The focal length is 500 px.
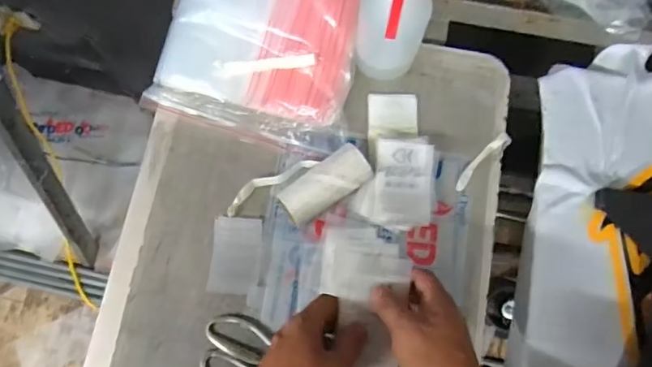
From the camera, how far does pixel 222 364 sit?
0.522 m

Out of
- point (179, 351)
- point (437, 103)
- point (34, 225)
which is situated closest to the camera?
point (179, 351)

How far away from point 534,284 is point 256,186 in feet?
1.057

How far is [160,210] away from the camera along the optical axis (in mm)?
564

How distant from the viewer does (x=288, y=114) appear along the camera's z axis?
22.02 inches

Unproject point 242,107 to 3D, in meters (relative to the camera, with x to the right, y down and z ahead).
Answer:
(-0.094, -0.086, 0.566)

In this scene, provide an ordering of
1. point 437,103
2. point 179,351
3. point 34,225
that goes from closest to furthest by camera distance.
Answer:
point 179,351 < point 437,103 < point 34,225

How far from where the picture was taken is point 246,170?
574 mm

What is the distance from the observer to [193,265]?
0.555m

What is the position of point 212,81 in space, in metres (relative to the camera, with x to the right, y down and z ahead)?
(-0.129, -0.115, 0.563)

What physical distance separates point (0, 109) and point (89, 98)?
0.603 meters

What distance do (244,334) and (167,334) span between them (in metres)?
0.083

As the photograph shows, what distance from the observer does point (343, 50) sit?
56.6cm

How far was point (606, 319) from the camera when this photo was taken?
1.753ft

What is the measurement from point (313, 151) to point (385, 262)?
16.9cm

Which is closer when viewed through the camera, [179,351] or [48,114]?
[179,351]

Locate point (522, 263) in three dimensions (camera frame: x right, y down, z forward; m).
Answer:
(0.227, 0.092, 0.576)

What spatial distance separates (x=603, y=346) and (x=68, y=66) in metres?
1.422

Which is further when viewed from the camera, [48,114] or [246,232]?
[48,114]

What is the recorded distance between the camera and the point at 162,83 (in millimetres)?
585

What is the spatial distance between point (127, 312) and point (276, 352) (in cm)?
22.1

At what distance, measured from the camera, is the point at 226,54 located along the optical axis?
0.562 metres

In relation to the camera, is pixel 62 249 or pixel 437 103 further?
pixel 62 249
